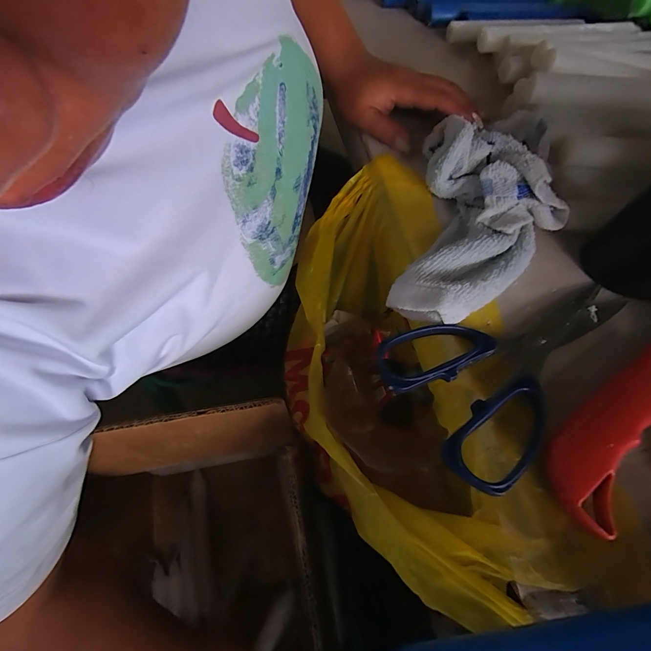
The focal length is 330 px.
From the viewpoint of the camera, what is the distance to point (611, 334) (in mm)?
225

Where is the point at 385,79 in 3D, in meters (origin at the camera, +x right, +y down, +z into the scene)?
(0.056, -0.229, 0.309)

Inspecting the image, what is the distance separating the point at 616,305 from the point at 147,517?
638 mm

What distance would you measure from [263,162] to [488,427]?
0.713 ft

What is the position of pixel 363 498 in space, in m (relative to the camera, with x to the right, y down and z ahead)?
(0.028, 0.126, 0.242)

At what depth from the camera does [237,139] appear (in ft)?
0.676

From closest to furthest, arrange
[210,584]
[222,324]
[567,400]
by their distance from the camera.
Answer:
[567,400] → [222,324] → [210,584]

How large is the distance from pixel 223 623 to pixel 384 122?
66.7 cm

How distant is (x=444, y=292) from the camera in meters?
0.207

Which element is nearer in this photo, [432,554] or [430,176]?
[432,554]

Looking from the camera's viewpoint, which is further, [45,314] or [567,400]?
[567,400]

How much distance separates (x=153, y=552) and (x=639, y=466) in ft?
1.968

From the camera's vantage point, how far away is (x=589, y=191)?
0.870ft

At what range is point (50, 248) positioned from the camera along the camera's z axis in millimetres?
148

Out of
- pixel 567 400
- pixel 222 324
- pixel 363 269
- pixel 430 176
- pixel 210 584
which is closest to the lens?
pixel 567 400

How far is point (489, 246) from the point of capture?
0.746 ft

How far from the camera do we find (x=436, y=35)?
0.453m

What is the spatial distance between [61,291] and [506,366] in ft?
0.795

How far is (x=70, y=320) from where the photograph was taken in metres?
0.153

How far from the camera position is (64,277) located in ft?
0.501

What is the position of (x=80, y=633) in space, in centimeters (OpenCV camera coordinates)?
(-20.8, 26.1, 28.2)

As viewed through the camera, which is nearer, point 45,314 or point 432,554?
point 45,314

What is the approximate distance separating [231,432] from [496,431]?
0.738 feet
